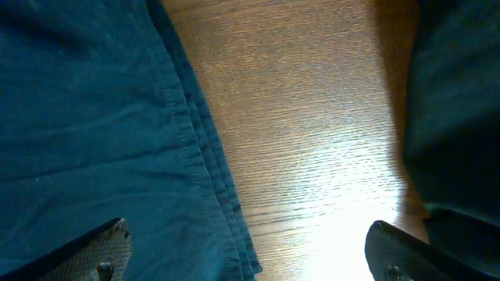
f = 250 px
gripper advance to level with the dark blue garment located at 112,153	0.092 m
the dark blue garment located at 112,153 sideways correction	left by 0.101 m
the dark cloth located at 451,133 vert. offset from the tool axis, wrist cam	up by 0.009 m
